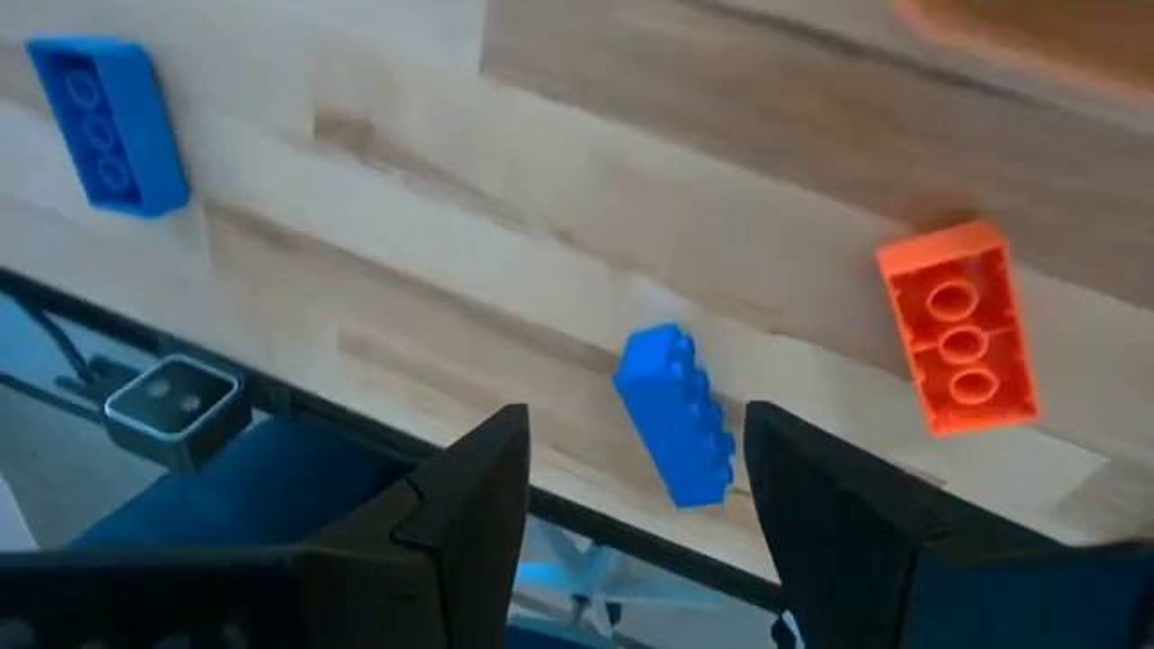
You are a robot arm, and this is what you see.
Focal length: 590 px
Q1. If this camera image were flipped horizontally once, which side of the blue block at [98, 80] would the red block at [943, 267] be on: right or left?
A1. left

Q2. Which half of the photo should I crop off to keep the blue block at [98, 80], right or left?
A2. right

